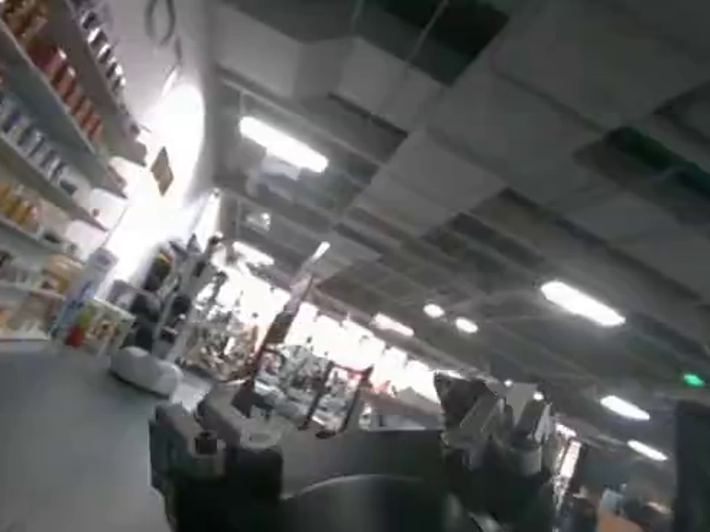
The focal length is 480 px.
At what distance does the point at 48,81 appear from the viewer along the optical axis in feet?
7.59

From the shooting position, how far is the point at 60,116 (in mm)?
2657

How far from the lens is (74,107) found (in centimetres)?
273.0

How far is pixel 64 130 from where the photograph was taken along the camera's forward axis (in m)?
2.90

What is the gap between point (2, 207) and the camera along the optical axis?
100.90 inches
